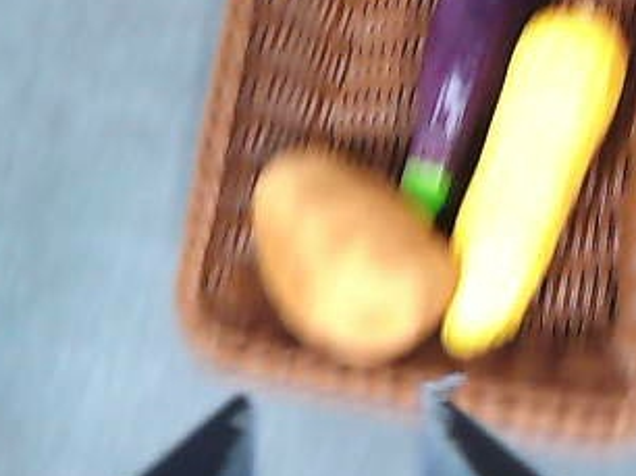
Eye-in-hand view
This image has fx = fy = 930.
In the real world, how wide is the potato in cm? 8.4 centimetres
distance from the potato at (358,269) to the yellow corn cob at (570,59) in cm? 10.6 centimetres
